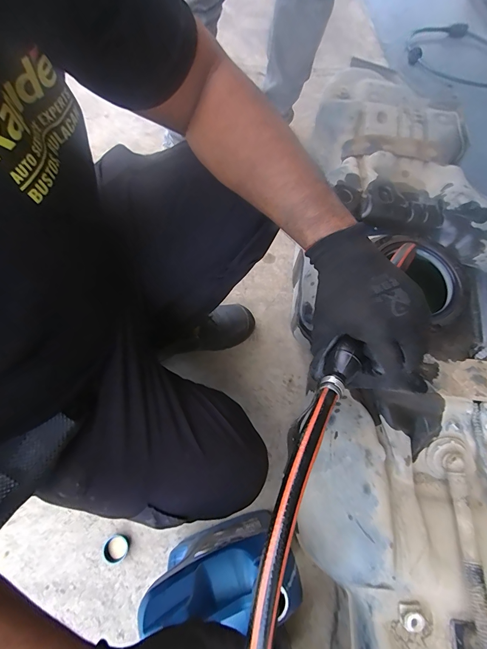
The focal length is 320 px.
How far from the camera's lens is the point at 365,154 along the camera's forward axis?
30.01 inches

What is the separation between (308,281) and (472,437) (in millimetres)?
363

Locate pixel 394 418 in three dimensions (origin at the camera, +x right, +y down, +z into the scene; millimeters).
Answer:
(219, 136, 462)

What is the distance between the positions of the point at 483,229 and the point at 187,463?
712mm

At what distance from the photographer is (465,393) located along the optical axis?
47.4 centimetres

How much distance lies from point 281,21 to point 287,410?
0.85 meters

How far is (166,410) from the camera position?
42.5cm

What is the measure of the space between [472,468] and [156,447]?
0.46 metres

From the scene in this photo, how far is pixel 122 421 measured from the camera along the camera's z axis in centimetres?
39.2

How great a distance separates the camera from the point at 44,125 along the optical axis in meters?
0.22

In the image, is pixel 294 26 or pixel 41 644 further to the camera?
pixel 294 26

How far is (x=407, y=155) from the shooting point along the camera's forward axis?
767mm

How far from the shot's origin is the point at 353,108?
2.764ft

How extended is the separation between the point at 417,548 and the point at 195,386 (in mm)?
365

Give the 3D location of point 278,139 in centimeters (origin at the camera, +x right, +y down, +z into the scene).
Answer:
(3.4, -18.3, 31.6)

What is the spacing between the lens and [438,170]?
2.456 ft

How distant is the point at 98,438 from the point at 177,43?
407 mm

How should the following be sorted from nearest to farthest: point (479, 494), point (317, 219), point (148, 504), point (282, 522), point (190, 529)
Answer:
point (282, 522), point (317, 219), point (148, 504), point (479, 494), point (190, 529)

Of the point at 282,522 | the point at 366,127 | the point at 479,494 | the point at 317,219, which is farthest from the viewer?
the point at 366,127

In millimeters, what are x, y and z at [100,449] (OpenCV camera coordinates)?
(-170, 148, 378)

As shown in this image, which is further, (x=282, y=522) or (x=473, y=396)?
(x=473, y=396)

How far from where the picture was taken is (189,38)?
28.2cm

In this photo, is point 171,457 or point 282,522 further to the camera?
point 171,457
